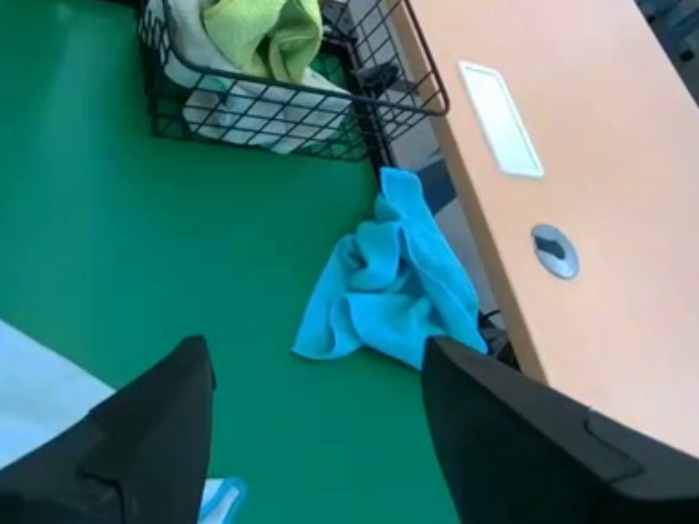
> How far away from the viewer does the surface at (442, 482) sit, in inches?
Approximately 21.1 in.
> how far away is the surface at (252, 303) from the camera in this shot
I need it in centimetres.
Somewhere near 50.9 cm.
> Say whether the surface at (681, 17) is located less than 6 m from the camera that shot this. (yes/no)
yes
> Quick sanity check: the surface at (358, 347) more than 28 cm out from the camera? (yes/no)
yes
